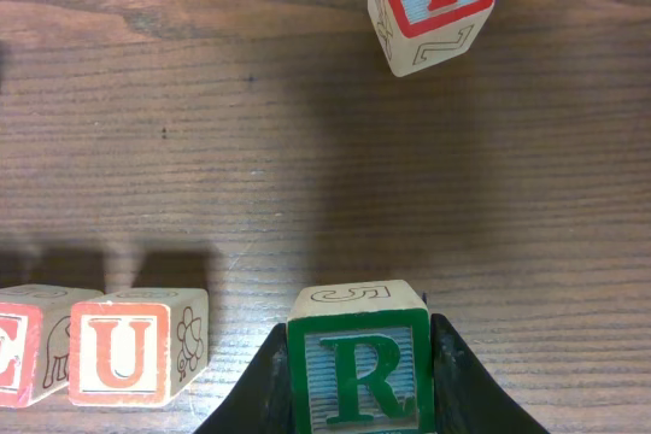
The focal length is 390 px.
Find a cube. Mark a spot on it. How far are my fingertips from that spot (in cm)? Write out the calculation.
Where the fingertips would meet: at (349, 359), depth ≈ 9.5 cm
Cube: at (358, 323), depth ≈ 8.1 cm
Forward = object depth − fingertip depth = 8.1 − 9.5 = -1.4 cm
Right of the fingertips ≈ 0.2 cm
Down from the fingertips ≈ -1.2 cm
Distance = √(forward² + right² + down²) = √((-1.4)² + 0.2² + (-1.2)²) = 1.9 cm
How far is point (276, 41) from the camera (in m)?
0.15
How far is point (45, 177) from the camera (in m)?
0.15
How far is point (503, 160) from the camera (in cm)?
14.4
